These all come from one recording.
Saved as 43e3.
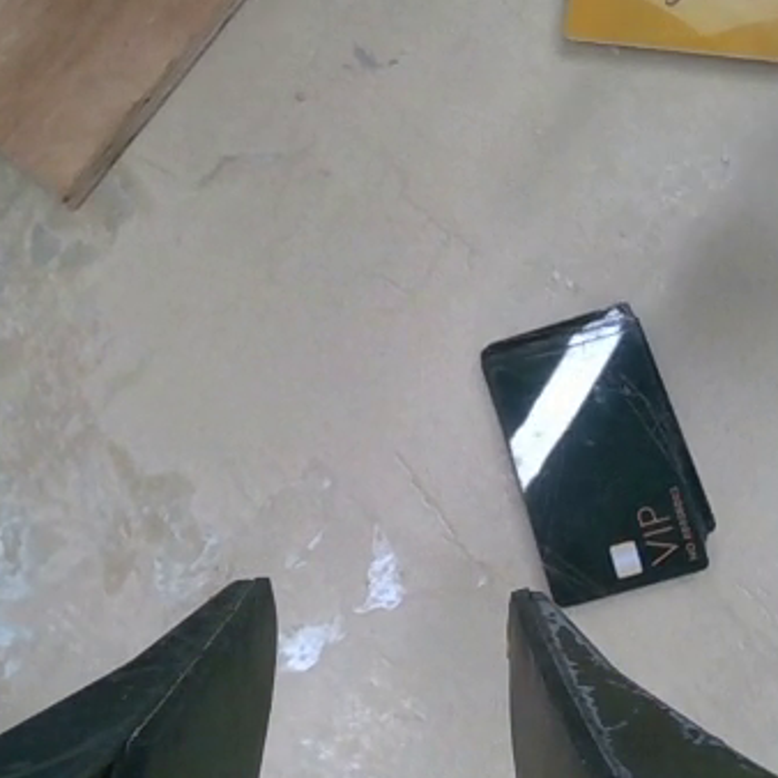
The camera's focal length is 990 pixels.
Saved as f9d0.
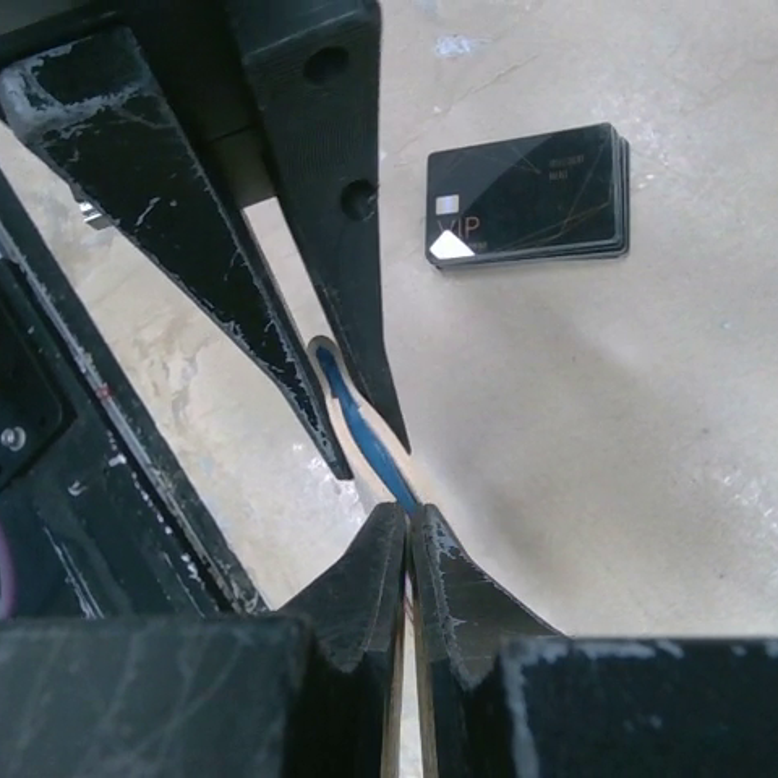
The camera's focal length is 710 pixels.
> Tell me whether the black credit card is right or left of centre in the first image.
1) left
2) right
2
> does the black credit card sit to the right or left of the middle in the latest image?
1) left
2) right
2
